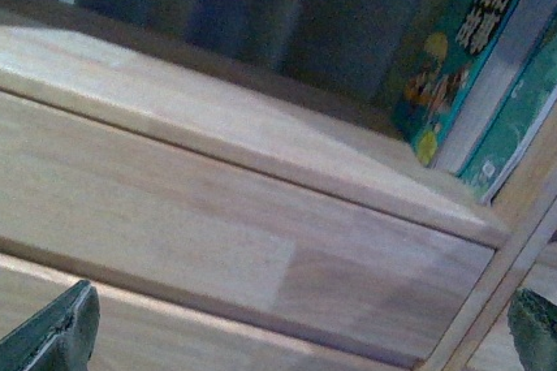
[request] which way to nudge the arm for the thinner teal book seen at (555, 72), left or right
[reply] right
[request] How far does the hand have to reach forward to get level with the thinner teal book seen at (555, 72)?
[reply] approximately 342 millimeters
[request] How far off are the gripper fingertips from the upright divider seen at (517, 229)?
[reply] approximately 393 millimeters
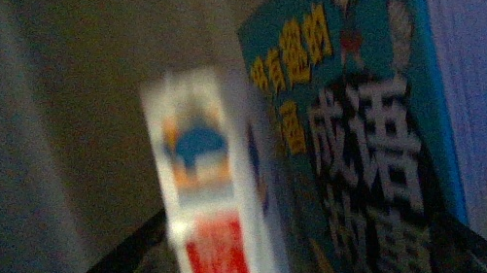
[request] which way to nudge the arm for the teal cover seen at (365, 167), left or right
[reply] right
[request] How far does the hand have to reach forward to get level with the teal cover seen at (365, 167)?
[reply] approximately 37 millimeters
